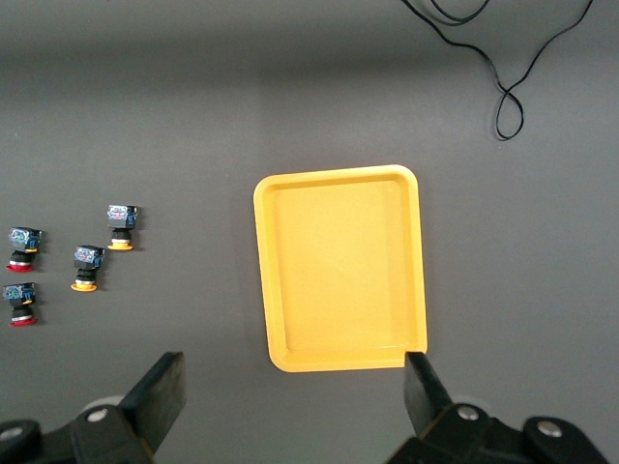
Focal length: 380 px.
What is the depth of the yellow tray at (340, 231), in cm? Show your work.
Actual size ≈ 33.1 cm
Edge pixels: (334, 170), (348, 368)
Apparent size = √((348 − 334)² + (368 − 170)²) = 198 px
Distance from the camera = focal length × actual size ÷ apparent size = 380 × 33.1 ÷ 198 = 63.5 cm
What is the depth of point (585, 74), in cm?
58.1
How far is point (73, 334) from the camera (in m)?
0.705
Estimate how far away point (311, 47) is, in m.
0.615
